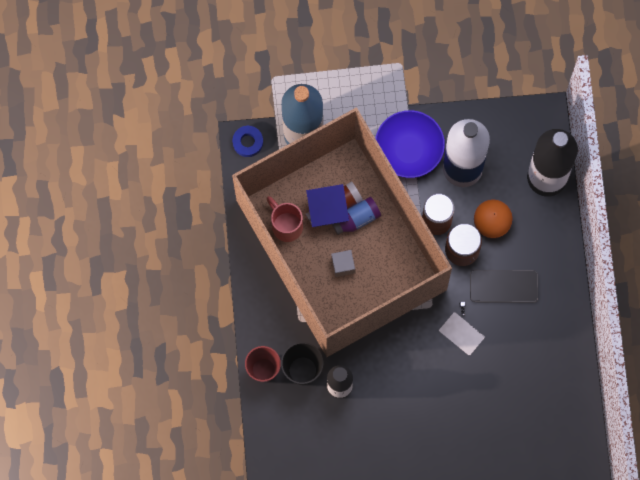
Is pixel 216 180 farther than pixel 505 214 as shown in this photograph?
Yes

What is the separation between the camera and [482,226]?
499.0 cm

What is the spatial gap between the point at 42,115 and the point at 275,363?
1319 millimetres

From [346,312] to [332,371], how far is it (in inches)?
7.57

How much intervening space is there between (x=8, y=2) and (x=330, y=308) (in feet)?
5.011

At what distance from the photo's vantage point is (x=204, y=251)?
5882 mm

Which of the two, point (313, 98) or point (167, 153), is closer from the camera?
point (313, 98)

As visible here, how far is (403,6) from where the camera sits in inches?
237.27

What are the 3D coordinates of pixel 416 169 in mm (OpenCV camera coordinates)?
(211, -154, 5073)

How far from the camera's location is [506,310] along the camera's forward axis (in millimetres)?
5012

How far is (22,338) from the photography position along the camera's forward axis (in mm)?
5834

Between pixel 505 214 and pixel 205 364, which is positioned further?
pixel 205 364

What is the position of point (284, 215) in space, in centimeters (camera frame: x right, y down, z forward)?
(-7.7, -5.3, 505.6)

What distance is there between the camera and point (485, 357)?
4989 mm

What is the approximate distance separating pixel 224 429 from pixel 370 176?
99.2 centimetres

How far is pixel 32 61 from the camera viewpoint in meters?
5.999

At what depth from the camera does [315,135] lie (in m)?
4.898
